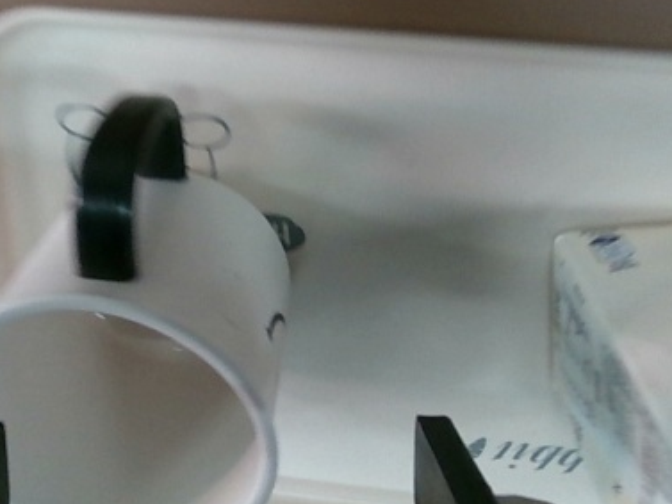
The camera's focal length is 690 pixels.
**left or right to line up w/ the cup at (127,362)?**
Easy: left.

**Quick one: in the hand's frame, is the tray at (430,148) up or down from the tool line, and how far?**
Go 2.5 inches up.

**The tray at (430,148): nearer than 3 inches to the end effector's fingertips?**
No.

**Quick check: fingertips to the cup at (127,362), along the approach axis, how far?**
Around 3.7 inches forward.

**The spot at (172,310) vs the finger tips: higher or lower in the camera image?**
The spot at (172,310) is higher in the camera image.

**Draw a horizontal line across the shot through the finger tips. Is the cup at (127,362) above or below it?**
In the shot, the cup at (127,362) is above the finger tips.

